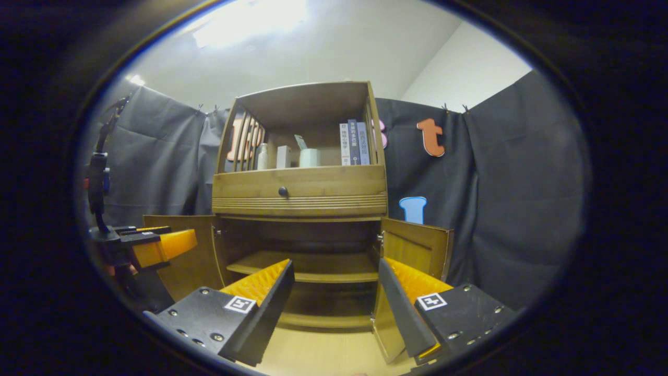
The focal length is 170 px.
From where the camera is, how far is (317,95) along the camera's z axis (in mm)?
567

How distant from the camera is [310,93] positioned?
555mm

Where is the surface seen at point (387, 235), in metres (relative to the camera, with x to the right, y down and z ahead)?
(0.129, 0.122, 0.380)

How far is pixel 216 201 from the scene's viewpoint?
42.0cm

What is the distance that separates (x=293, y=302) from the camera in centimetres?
56.5

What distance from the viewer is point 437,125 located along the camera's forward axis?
850 mm

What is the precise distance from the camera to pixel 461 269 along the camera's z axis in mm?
669

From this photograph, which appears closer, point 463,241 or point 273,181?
point 273,181

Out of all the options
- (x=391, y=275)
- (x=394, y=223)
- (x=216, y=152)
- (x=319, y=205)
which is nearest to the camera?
(x=391, y=275)

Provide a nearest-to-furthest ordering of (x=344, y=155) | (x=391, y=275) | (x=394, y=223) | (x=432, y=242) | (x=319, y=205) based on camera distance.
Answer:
(x=391, y=275) → (x=432, y=242) → (x=394, y=223) → (x=319, y=205) → (x=344, y=155)

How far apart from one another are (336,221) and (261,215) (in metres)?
0.20

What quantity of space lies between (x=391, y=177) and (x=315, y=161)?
0.42 m

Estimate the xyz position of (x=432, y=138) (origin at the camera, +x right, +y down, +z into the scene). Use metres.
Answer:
(0.589, -0.364, 0.829)

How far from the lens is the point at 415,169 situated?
0.80 meters

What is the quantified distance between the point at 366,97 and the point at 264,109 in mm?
453

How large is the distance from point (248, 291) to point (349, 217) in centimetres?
34.8

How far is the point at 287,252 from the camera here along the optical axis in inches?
25.46

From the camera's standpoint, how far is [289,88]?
0.51m

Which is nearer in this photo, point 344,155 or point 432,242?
point 432,242

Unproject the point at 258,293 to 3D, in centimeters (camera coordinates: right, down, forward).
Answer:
(-5.1, 7.7, 8.3)

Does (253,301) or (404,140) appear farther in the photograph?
(404,140)

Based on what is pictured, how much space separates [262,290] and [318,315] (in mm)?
613

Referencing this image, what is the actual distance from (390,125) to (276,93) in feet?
2.18
